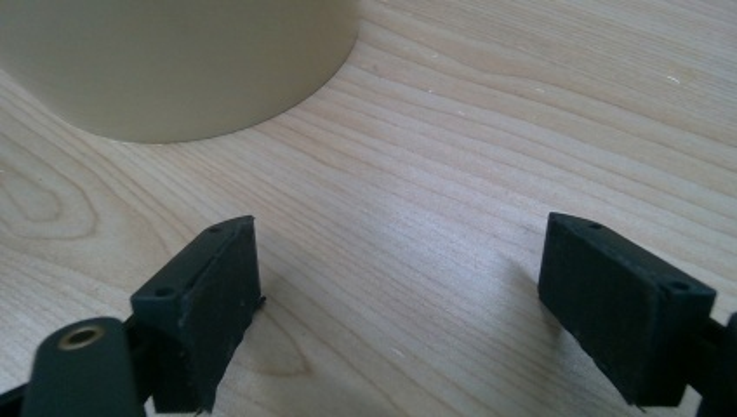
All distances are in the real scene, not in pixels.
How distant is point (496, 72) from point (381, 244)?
8.6cm

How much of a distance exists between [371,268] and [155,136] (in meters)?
0.083

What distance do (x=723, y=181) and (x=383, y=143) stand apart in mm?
111

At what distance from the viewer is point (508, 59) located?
0.149 m

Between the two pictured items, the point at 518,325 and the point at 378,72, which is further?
the point at 378,72

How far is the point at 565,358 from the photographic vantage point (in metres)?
0.095

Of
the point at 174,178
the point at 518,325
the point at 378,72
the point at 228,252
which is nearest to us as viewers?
the point at 228,252

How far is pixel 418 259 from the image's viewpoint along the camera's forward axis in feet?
0.352

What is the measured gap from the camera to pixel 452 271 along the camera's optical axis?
0.347ft

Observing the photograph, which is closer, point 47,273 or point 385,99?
point 47,273

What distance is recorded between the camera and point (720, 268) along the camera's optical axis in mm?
107

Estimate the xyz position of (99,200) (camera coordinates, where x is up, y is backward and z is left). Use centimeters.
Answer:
(0.2, -11.7, 8.3)

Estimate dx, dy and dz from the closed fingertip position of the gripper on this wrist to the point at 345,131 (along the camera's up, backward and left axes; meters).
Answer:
(0.033, -0.018, 0.017)

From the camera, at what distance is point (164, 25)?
0.091 meters

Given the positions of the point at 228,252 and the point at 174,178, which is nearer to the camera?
the point at 228,252

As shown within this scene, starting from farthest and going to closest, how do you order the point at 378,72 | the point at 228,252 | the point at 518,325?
1. the point at 378,72
2. the point at 518,325
3. the point at 228,252

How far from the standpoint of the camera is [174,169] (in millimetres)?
123

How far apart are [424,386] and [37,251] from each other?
115 mm

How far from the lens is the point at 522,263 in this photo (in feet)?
0.352

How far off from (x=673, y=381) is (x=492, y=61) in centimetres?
12.3

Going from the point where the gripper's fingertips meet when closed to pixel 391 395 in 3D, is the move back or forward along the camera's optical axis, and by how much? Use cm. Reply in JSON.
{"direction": "back", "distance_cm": 2.2}

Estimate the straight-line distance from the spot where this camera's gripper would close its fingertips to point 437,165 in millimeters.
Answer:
27

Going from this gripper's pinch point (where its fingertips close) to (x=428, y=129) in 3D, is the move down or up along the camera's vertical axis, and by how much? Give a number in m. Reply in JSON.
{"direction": "up", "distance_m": 0.034}

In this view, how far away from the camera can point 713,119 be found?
13.4 centimetres

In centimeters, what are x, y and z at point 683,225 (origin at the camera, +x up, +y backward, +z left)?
(-0.5, -11.3, -9.6)

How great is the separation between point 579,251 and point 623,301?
0.044 feet

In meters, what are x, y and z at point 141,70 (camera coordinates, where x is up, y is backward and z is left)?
(0.037, -0.100, 0.060)
